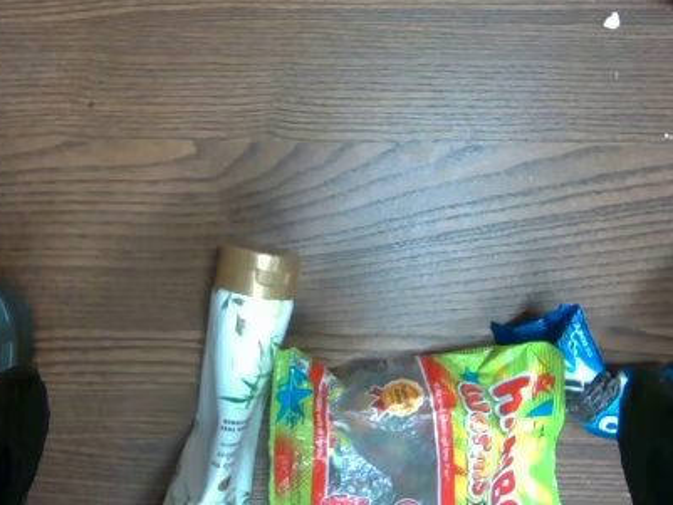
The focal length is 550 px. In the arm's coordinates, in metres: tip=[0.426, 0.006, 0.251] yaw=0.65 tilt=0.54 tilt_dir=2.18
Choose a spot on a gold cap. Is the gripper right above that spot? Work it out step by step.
Gold cap: at (254, 270)
Spot straight below the gripper: (315, 289)
Error right in the picture ≈ -0.035 m
Error up in the picture ≈ 0.014 m
Picture right, in the arm's axes = (cos(yaw), sin(yaw)) = (cos(0.65), sin(0.65)) = (0.796, 0.605)
Picture up, in the arm's axes = (-sin(yaw), cos(yaw)) = (-0.605, 0.796)
Move = error right × picture right + error up × picture up = -0.035 × (0.796, 0.605) + 0.014 × (-0.605, 0.796) = (-0.036, -0.010) m
Goal = tip + move = (0.426, 0.006) + (-0.036, -0.010) = (0.390, -0.004) m
Length of the move = √((-0.036)² + (-0.010)²) = 0.037 m
Lined up (within 0.02 m)? 0.037 ≥ 0.02, so no
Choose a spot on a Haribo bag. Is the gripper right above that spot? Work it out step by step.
Haribo bag: at (422, 430)
Spot straight below the gripper: (315, 289)
Error right in the picture ≈ 0.060 m
Error up in the picture ≈ -0.075 m
Picture right, in the arm's axes = (cos(yaw), sin(yaw)) = (cos(0.65), sin(0.65)) = (0.796, 0.605)
Picture up, in the arm's axes = (-sin(yaw), cos(yaw)) = (-0.605, 0.796)
Move = error right × picture right + error up × picture up = 0.060 × (0.796, 0.605) + (-0.075) × (-0.605, 0.796) = (0.093, -0.023) m
Goal = tip + move = (0.426, 0.006) + (0.093, -0.023) = (0.519, -0.017) m
Length of the move = √(0.093² + (-0.023)²) = 0.096 m
Lined up (within 0.02 m)? 0.096 ≥ 0.02, so no
